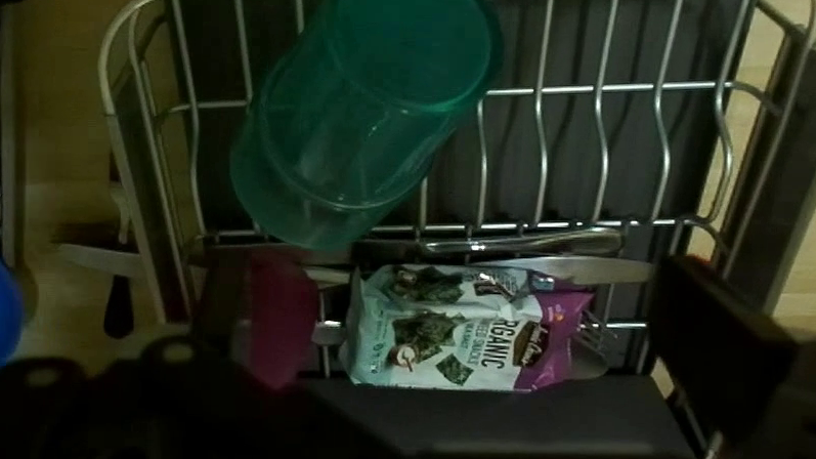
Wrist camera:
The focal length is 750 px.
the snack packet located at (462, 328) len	0.136 m
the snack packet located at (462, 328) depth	0.437 m
